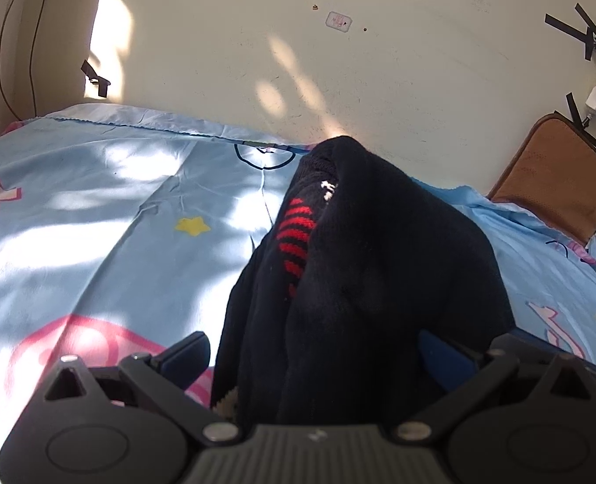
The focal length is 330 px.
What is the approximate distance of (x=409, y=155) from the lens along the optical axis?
1.630 feet

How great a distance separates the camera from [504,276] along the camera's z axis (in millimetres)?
342

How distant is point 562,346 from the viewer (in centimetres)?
26.1

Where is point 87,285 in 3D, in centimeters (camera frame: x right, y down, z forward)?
(-13.2, 2.5, 17.2)

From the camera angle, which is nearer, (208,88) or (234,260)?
(234,260)

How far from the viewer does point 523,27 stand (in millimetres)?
349

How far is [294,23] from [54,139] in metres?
0.35

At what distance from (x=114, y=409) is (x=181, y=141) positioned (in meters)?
0.34

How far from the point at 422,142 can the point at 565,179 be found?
322mm

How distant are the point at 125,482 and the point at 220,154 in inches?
14.49

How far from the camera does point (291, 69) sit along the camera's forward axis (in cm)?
42.9

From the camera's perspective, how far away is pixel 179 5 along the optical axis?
0.36 metres

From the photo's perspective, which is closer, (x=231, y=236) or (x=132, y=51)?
(x=231, y=236)

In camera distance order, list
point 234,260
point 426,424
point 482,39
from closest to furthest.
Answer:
point 426,424 → point 234,260 → point 482,39

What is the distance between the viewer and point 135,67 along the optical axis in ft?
1.36

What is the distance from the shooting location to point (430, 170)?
509mm

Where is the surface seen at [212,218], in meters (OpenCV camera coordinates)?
(-0.072, -0.020, 0.268)

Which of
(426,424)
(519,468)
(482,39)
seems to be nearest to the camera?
(519,468)

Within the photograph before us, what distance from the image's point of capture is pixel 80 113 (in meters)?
0.39

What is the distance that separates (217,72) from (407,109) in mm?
292

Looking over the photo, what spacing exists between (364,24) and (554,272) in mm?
483

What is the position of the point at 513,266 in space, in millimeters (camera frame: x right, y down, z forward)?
(294, 30, 377)

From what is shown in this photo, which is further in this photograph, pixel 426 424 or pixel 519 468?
pixel 426 424
